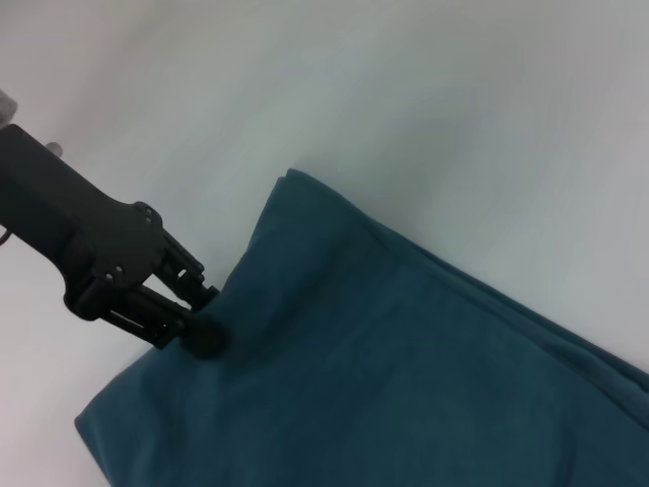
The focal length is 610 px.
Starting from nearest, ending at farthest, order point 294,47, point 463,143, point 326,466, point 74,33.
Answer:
point 326,466
point 463,143
point 294,47
point 74,33

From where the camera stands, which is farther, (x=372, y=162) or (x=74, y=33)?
(x=74, y=33)

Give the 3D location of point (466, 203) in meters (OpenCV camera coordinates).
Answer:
(0.083, -0.025, 0.374)

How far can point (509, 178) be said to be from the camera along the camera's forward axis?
0.374 m

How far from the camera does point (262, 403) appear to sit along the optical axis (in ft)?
1.141

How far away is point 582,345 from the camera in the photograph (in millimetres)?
318

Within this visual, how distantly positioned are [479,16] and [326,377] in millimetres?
277

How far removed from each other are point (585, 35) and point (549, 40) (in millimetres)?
22

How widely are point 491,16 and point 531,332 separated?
233mm

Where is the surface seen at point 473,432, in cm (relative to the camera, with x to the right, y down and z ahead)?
(7.2, 9.5, 31.3)

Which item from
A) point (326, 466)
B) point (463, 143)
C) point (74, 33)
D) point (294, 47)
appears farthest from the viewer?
point (74, 33)

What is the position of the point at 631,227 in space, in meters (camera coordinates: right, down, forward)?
(0.163, -0.009, 0.338)

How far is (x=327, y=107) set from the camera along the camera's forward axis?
445mm

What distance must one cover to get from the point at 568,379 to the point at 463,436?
6.0 centimetres

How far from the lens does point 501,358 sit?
12.87 inches

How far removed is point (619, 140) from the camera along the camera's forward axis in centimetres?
36.3

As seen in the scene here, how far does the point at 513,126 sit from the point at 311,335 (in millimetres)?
182

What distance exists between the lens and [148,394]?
0.368 meters

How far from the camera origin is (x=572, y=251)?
13.45 inches

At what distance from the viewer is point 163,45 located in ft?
1.767

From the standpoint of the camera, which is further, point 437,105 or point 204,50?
point 204,50

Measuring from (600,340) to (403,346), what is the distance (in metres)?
0.101
